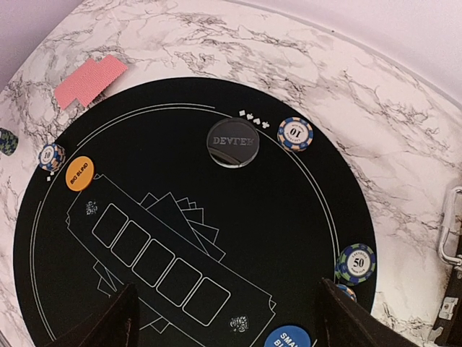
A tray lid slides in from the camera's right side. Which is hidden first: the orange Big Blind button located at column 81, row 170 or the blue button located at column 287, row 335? the blue button
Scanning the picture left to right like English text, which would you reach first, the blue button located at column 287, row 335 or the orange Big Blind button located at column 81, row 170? the orange Big Blind button
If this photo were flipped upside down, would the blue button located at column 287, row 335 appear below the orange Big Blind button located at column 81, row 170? no
